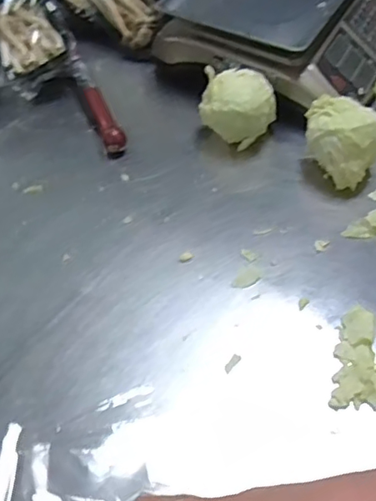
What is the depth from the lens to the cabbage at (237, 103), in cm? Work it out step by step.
Edge pixels: (238, 68), (238, 151)
Physical size parallel to the image plane ≈ 12.1 cm
Apparent size = 151 - 68 = 83 px
Focal length ≈ 560 px
Depth = focal length · physical size / apparent size = 560 · 12.1 / 83 = 81.6 cm
